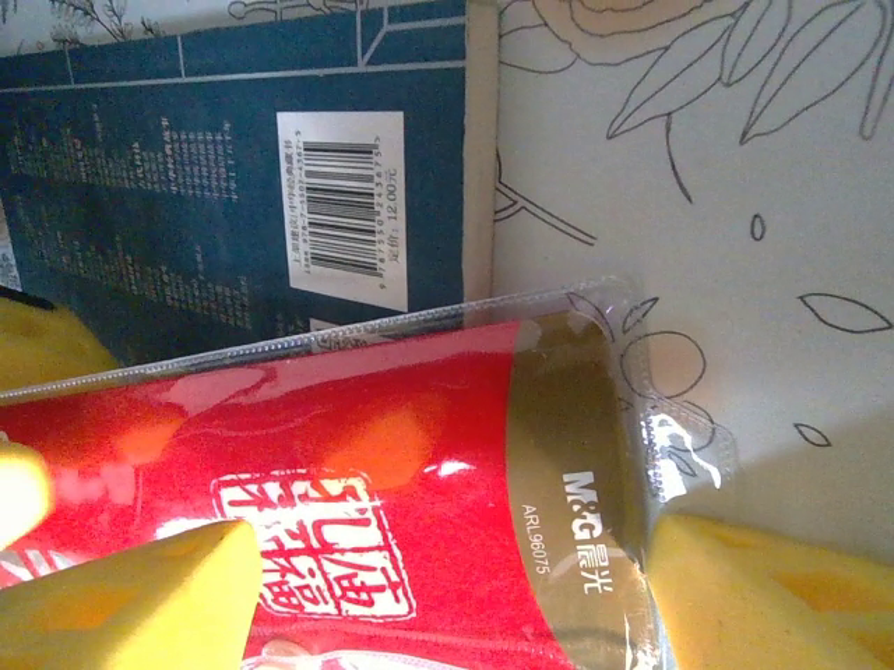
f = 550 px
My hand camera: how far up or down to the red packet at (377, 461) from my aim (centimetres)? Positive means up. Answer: 1.3
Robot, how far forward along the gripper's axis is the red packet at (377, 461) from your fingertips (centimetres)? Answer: 0.6
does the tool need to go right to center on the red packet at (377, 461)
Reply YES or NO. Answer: NO
